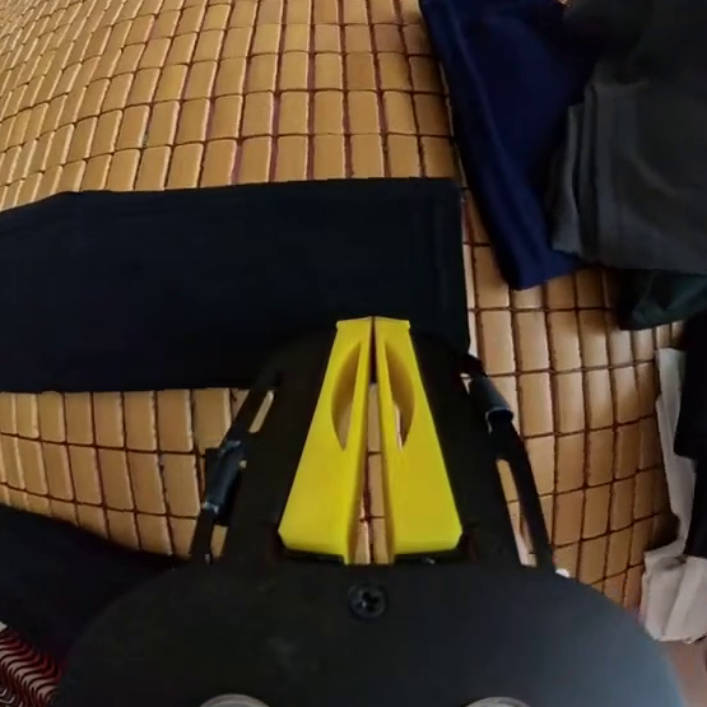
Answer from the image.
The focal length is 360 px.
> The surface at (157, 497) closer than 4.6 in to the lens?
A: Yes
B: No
B
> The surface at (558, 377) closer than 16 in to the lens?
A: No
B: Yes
B
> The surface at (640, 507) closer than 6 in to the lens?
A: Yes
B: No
B
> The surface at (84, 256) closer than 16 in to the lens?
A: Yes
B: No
A
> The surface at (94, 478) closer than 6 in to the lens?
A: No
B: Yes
A
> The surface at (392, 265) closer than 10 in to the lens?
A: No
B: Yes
B
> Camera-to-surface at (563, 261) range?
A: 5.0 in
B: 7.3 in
B
